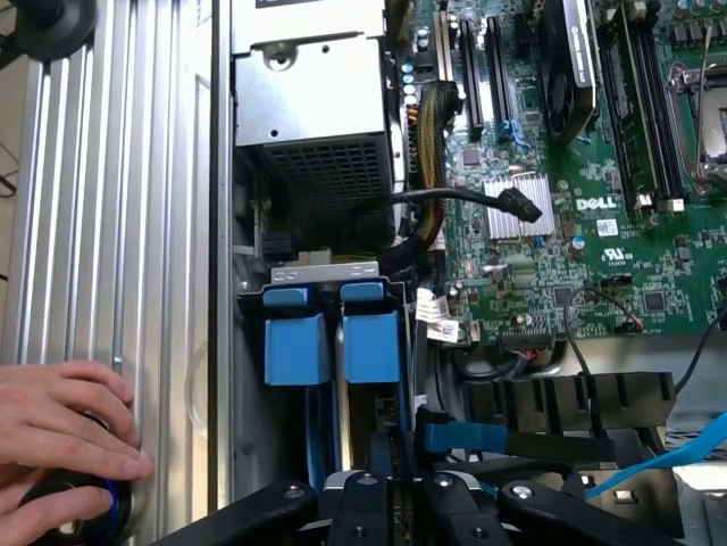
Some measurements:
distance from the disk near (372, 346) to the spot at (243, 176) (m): 0.094
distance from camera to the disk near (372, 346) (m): 0.177
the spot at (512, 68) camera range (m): 0.341
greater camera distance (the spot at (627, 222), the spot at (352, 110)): spot at (627, 222)
